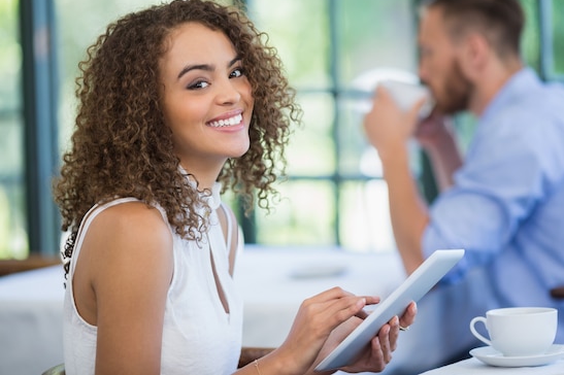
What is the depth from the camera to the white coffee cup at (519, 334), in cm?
303.9
